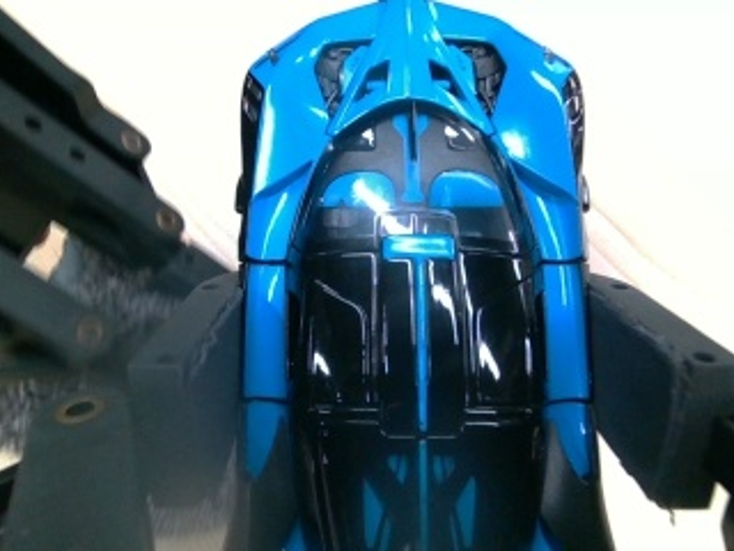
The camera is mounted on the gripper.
Would you say pixel <723, 173> or pixel <404, 363> is farther from the camera? Reply in plain English.
Answer: The more distant is pixel <723, 173>.
Estimate the true distance between pixel <322, 251> and pixel <668, 340>. Answer in cm. Reply in plain English.
Answer: Somewhere around 5.1 cm.
Measure pixel <404, 363> to pixel <576, 393>, straight line. Answer in cm. Reply in plain English.
Answer: 2.7 cm
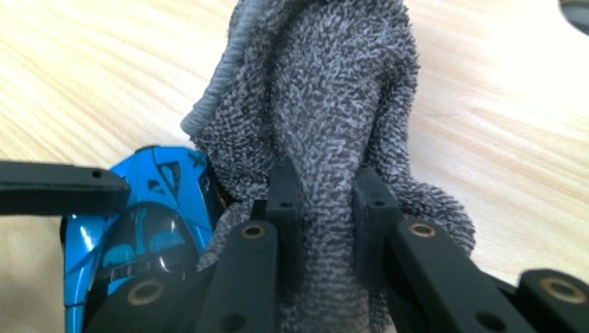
Would you say pixel <279, 125> or pixel <100, 136> is farther from the camera? Reply in plain English.
Answer: The more distant is pixel <100, 136>.
Estimate the true distance between pixel <317, 221> and pixel <239, 68>. Answer in cm. Reply in plain English.
Answer: Somewhere around 5.0 cm.
Measure pixel <295, 24> to pixel <279, 125>, straight line. Answer in cm. Reply in plain English.
Answer: 2.9 cm
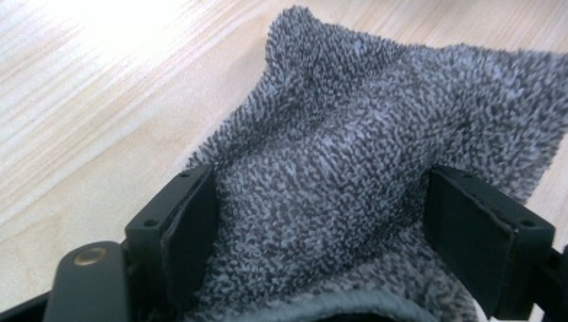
Would you say pixel <86, 197> or pixel <291, 282> is farther from the camera? Reply in plain English.
Answer: The more distant is pixel <86, 197>.
Estimate the true distance between pixel <477, 224> and pixel <441, 164>. Answer in cm. Reply in plain English.
Answer: Somewhere around 2.2 cm.
Measure pixel <86, 197> to pixel <523, 277>, straight line. Answer in cm. Reply in plain English.
Answer: 13.9 cm
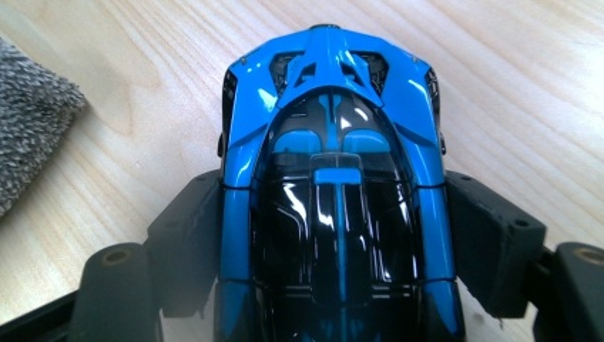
Would you say pixel <383, 164> or pixel <455, 37> is farther from the camera? Reply in plain English.
Answer: The more distant is pixel <455, 37>.
Estimate the true distance between pixel <136, 143> and pixel <455, 37>. Answer in cm. Reply in plain English.
Answer: Somewhere around 13.8 cm.
Measure pixel <577, 314> to pixel <288, 308>, straight line. Answer in cm. Reply in plain English.
Answer: 5.1 cm
